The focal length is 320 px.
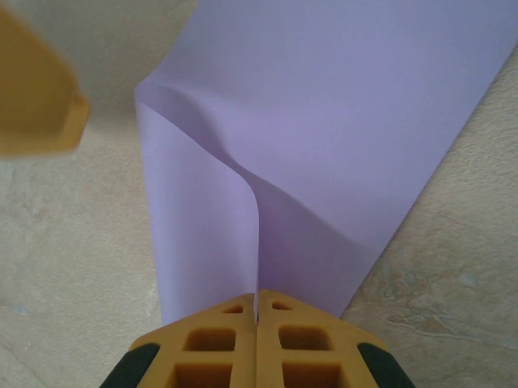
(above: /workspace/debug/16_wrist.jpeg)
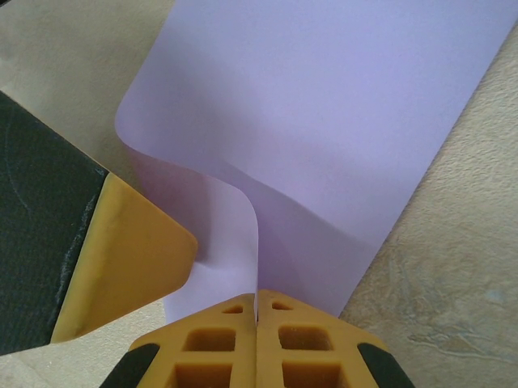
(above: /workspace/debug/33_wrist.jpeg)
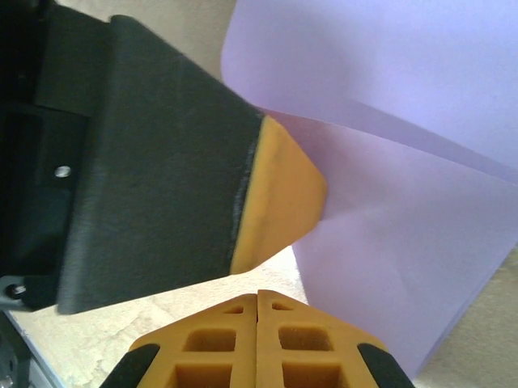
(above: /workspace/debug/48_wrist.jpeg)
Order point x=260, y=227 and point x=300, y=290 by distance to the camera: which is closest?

point x=260, y=227

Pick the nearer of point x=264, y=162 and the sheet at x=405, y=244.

point x=264, y=162

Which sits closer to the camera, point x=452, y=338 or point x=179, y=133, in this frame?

point x=179, y=133

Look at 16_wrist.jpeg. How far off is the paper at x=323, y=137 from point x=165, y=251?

6.6 centimeters

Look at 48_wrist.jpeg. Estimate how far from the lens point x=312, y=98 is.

10.0 centimeters

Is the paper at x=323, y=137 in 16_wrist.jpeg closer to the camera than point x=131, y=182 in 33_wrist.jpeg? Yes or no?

yes

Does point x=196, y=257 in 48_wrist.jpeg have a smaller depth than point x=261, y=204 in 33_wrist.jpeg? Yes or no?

yes

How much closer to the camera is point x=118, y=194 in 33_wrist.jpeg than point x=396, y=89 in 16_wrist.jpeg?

2.1 centimeters

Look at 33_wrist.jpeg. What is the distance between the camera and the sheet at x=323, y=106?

9.1 centimeters

